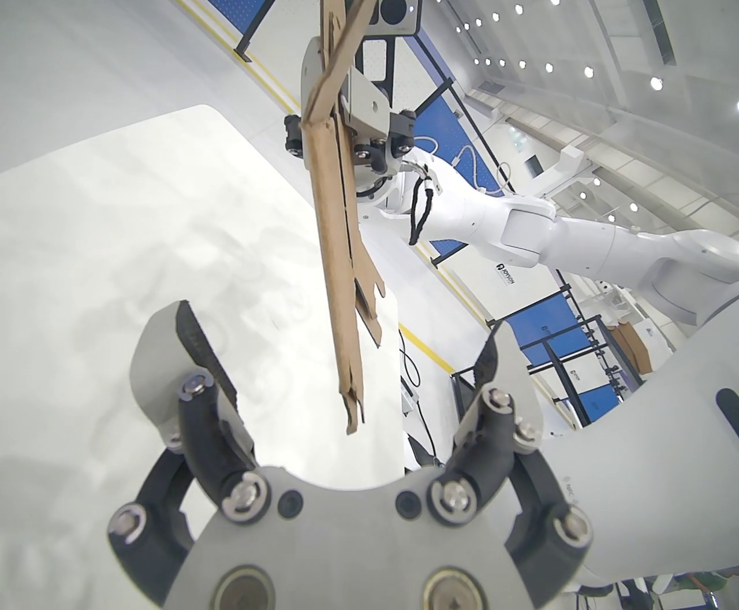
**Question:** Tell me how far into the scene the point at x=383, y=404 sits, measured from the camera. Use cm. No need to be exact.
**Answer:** 49

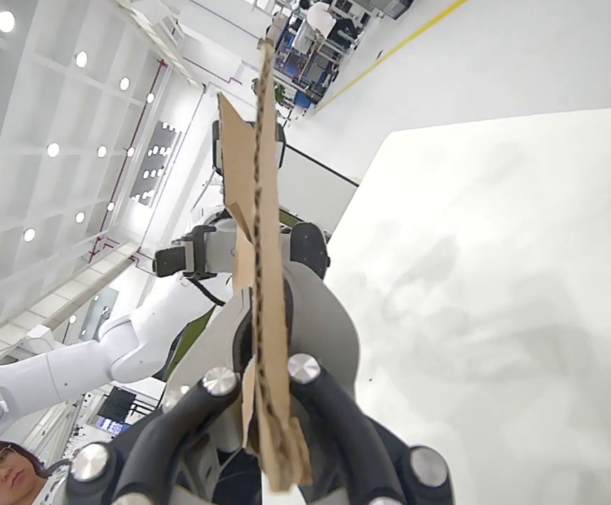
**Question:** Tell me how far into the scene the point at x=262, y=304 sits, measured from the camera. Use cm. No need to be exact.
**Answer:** 9

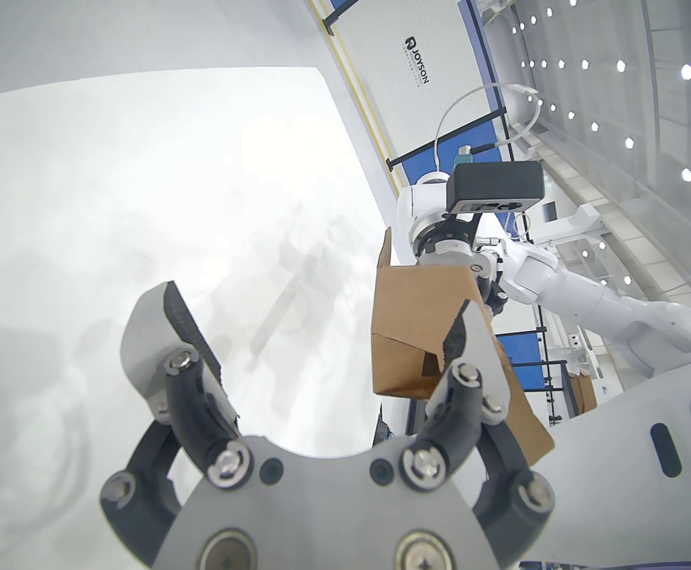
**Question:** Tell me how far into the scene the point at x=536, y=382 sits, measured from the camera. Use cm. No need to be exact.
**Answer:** 292

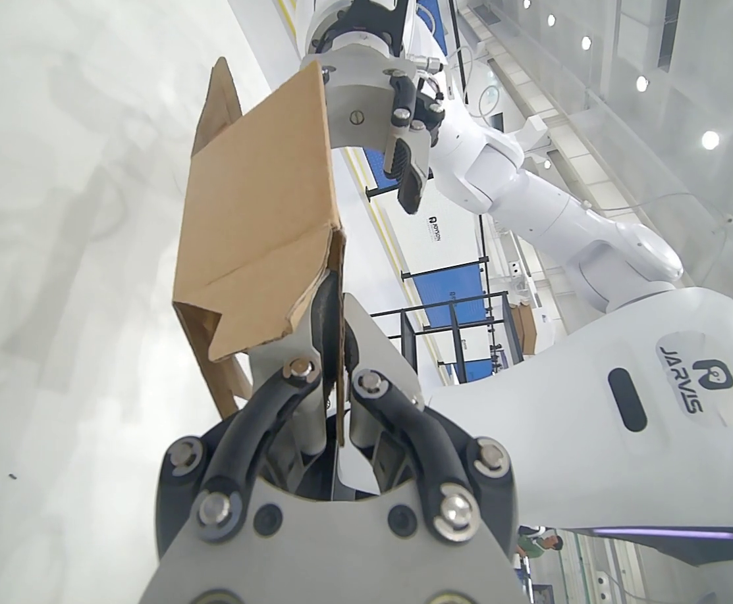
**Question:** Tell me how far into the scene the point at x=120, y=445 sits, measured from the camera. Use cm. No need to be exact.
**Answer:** 21

